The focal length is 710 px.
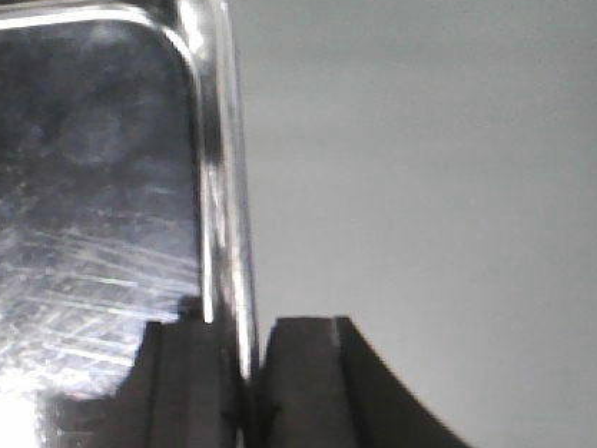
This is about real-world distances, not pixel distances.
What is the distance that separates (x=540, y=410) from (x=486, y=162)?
52.4 cm

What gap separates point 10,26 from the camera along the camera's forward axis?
0.187 m

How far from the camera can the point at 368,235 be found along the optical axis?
4.801 feet

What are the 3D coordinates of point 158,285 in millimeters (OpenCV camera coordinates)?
(-34, 15, 172)

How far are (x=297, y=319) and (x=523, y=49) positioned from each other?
5.696 feet

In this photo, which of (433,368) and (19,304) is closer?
(19,304)

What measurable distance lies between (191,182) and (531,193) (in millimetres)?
1404

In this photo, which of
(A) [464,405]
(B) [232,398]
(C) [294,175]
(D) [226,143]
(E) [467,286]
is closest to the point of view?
(B) [232,398]

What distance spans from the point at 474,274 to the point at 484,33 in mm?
671

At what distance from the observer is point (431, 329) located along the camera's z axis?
1.347 metres

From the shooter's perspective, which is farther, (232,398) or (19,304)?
(19,304)

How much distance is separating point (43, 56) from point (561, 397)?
124.1 centimetres

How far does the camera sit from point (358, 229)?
57.92 inches

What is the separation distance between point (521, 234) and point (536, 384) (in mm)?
302

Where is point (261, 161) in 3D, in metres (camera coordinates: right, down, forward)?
(-0.083, -0.141, 1.583)

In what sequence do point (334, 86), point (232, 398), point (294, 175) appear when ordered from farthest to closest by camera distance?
point (334, 86)
point (294, 175)
point (232, 398)

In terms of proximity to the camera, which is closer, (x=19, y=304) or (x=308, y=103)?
(x=19, y=304)

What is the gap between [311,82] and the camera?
5.599ft

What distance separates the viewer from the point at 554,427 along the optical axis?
124.3 cm

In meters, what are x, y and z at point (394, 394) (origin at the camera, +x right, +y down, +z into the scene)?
(0.013, 0.023, 0.100)

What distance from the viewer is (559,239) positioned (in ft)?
4.696

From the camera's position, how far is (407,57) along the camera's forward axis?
172.7cm

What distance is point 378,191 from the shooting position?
4.986 ft
